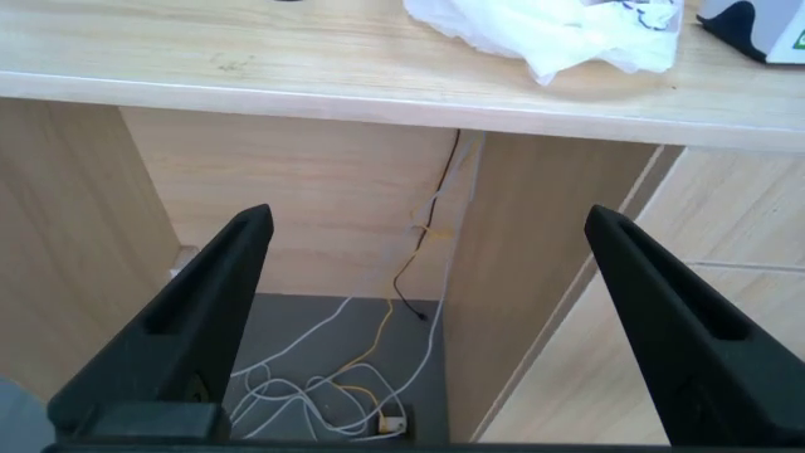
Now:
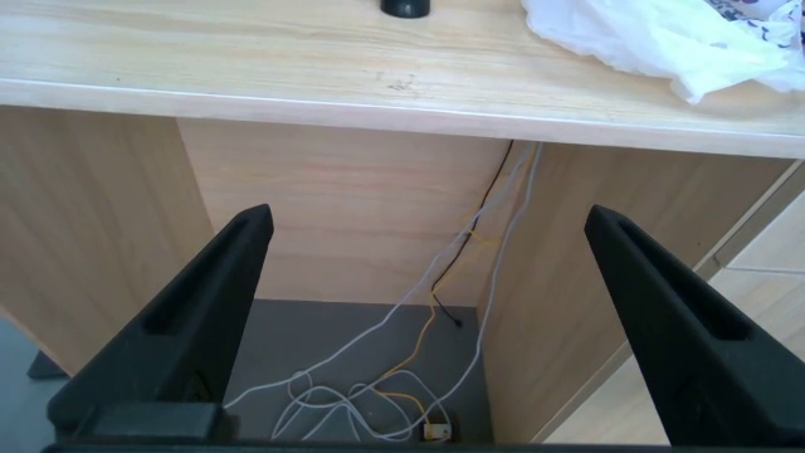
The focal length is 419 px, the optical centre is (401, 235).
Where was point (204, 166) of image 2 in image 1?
[152, 157]
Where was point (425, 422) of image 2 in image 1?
[380, 415]
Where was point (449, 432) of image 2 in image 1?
[404, 425]
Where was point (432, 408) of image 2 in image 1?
[387, 401]
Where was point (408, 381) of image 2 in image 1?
[366, 374]
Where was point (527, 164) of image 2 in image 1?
[473, 154]
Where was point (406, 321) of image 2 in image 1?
[365, 314]
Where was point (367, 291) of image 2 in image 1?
[330, 284]
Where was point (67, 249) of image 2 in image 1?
out of view
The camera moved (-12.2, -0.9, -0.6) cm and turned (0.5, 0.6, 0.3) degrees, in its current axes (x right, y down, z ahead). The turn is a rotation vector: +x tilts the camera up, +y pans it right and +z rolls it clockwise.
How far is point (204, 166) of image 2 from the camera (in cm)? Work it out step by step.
Match in image 1: (152, 157)
Lens distortion: small
With the camera's turn undone = (152, 157) rotated by (-0.5, -0.6, -0.3) degrees = (146, 162)
Shift in x = 146 - 204 = -58 px
Pixels from centre = 146 - 401 = -255 px
Depth = (focal length * move right - pixels from centre * move ahead) / shift = (419 * (-12.2) - (-255) * (-0.6)) / (-58) = (-5111.8 - 153) / (-58) = -5264.8 / (-58) = 90.8 cm
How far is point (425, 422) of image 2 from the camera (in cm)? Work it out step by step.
Match in image 1: (380, 415)
Lens distortion: small
With the camera's turn undone = (380, 415) rotated by (-0.5, -0.6, -0.3) degrees = (376, 420)
Shift in x = 376 - 425 = -49 px
Pixels from centre = 376 - 401 = -25 px
Depth = (focal length * move right - pixels from centre * move ahead) / shift = (419 * (-12.2) - (-25) * (-0.6)) / (-49) = (-5111.8 - 15) / (-49) = -5126.8 / (-49) = 104.6 cm
